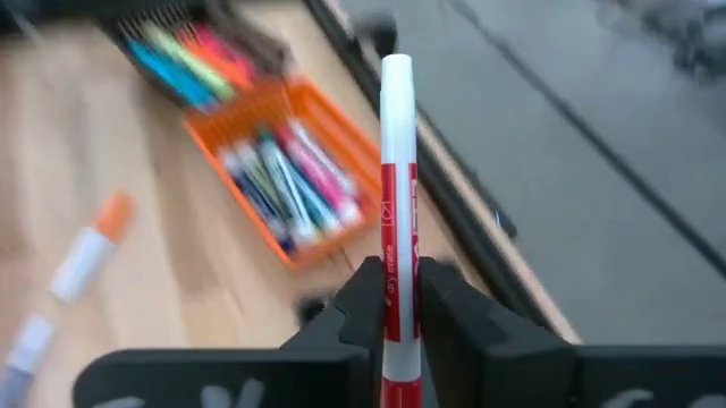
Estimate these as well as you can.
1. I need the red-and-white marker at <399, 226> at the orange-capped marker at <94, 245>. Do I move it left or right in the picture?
left
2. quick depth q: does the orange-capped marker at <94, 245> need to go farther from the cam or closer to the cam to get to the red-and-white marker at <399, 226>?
closer
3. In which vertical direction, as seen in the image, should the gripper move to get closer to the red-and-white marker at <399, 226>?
up
